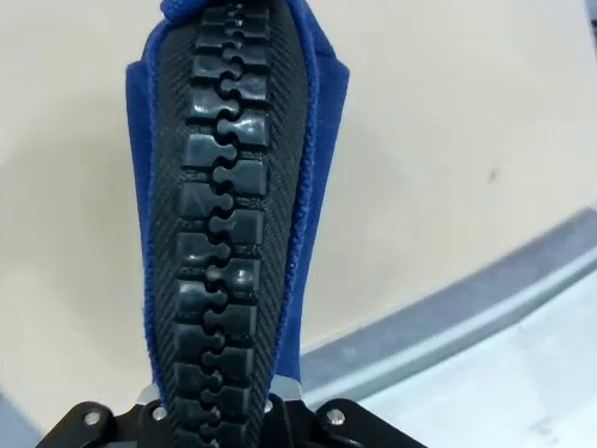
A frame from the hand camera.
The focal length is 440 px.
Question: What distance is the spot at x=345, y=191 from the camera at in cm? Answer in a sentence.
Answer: The estimated depth of the spot at x=345, y=191 from the camera is 31.1 cm.

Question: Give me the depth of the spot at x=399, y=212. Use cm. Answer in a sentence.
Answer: The picture puts the spot at x=399, y=212 at a depth of 31.4 cm.

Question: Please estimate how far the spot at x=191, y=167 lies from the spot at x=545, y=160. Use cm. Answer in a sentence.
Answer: The estimated distance from the spot at x=545, y=160 to the spot at x=191, y=167 is 30.9 cm.

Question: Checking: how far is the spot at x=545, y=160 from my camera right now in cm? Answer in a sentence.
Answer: The picture puts the spot at x=545, y=160 at a depth of 29.3 cm.

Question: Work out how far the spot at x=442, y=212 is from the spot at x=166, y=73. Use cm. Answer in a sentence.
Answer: The distance of the spot at x=442, y=212 from the spot at x=166, y=73 is about 27.7 cm.

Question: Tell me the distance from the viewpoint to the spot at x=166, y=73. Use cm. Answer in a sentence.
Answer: The camera sees the spot at x=166, y=73 at a depth of 6.7 cm.

